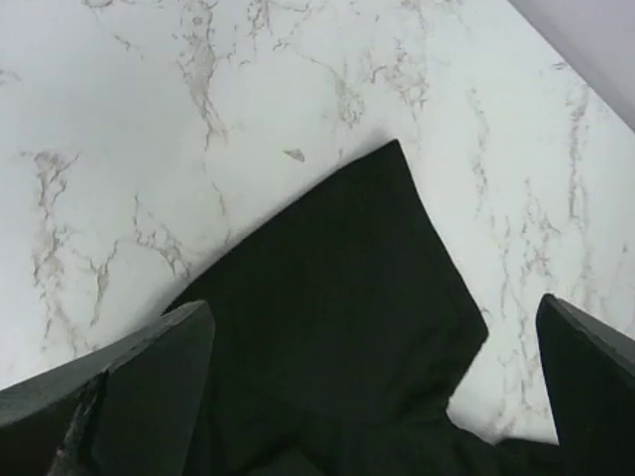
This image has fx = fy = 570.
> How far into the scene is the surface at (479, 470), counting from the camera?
14.2 in.
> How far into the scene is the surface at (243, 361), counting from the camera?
11.2 in.
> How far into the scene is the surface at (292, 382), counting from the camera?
11.7 in.
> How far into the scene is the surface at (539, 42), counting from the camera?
15.2 in.
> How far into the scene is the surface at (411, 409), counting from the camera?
13.1 in.
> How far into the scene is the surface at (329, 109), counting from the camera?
12.1 in.
